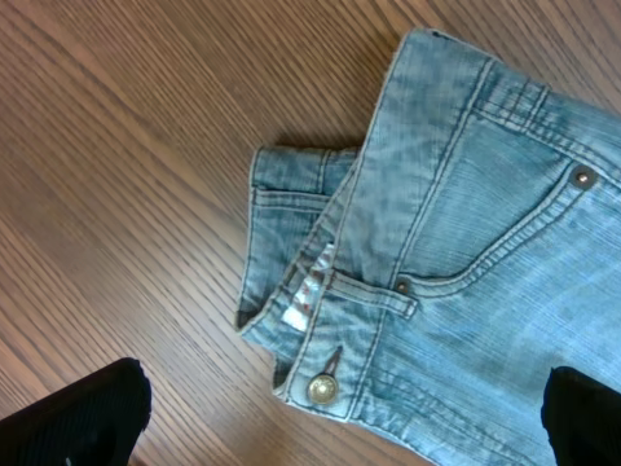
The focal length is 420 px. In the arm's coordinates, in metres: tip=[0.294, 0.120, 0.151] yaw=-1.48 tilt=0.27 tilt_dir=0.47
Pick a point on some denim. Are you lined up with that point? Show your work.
Denim: pixel (540, 233)
Going straight down, the gripper lands at: (371, 248)
Offset right in the image ≈ 0.088 m
Offset up in the image ≈ 0.009 m
Image right, in the arm's axes = (cos(yaw), sin(yaw)) = (cos(-1.48), sin(-1.48)) = (0.091, -0.996)
Image up, in the arm's axes = (-sin(yaw), cos(yaw)) = (0.996, 0.091)
Move = offset right × image right + offset up × image up = 0.088 × (0.091, -0.996) + 0.009 × (0.996, 0.091) = (0.017, -0.087) m
Target = tip + move = (0.294, 0.120) + (0.017, -0.087) = (0.311, 0.033) m
Distance to move = √(0.017² + (-0.087)²) = 0.089 m
Lined up (within 0.02 m)? 0.089 ≥ 0.02, so no
